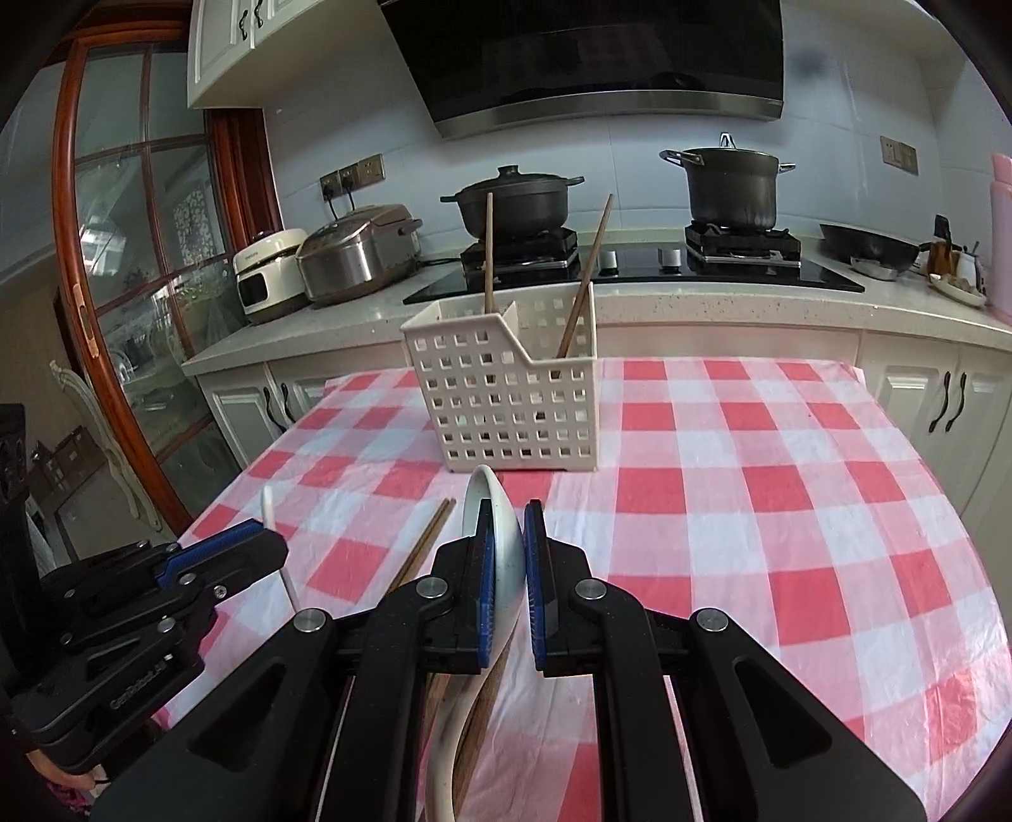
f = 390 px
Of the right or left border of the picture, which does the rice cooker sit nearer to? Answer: left
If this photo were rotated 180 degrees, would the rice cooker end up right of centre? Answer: yes
